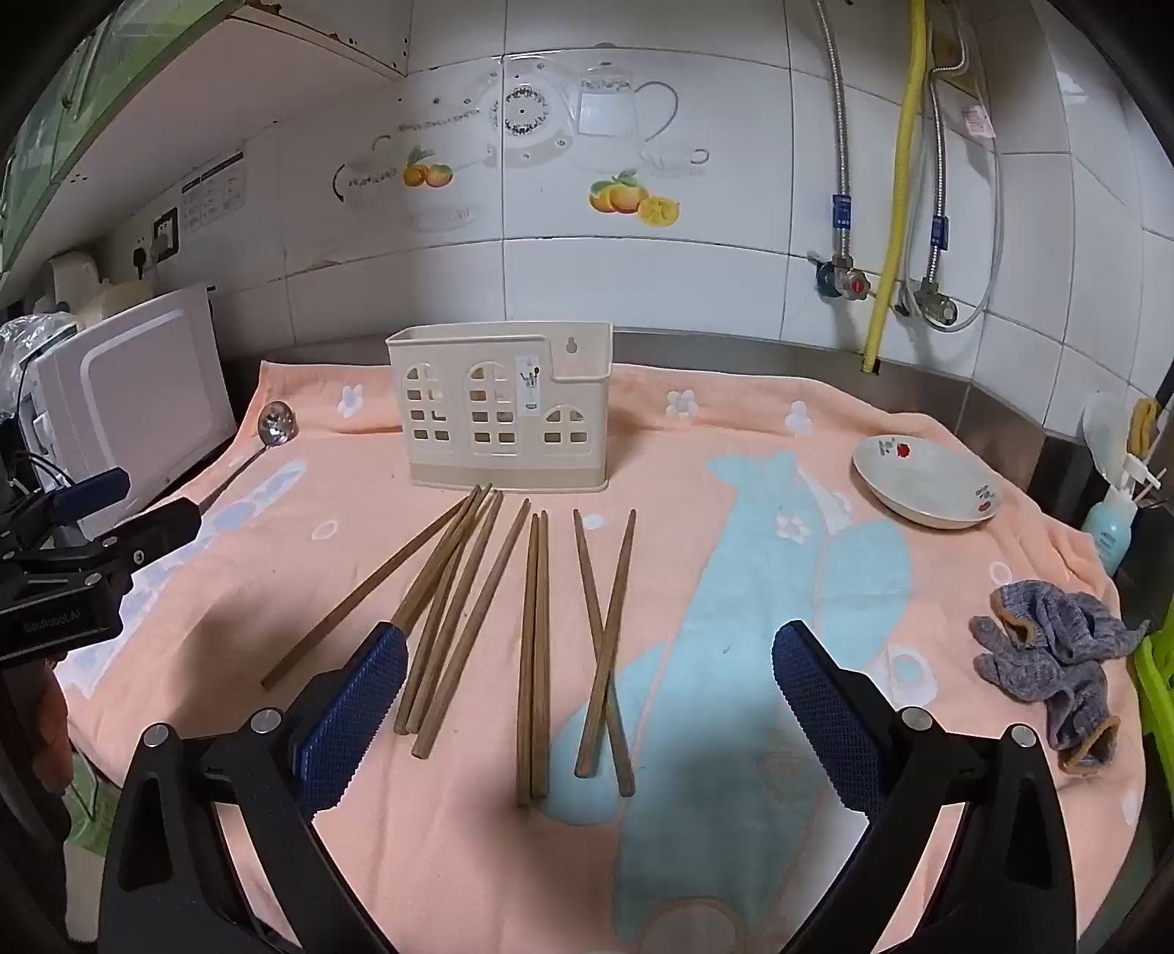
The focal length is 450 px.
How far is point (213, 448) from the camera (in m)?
0.48
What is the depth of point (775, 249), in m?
0.43
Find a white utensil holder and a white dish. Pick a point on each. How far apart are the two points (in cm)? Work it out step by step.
White utensil holder: pixel (503, 405), depth ≈ 36.7 cm
White dish: pixel (935, 485), depth ≈ 39.9 cm
Offset across the image ≈ 46.9 cm
Depth offset = 39.9 − 36.7 = 3.2 cm
Straight-line distance = √(offset across the image² + depth offset²) = √(46.9² + 3.2²) = 47.0 cm
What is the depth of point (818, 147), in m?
0.35
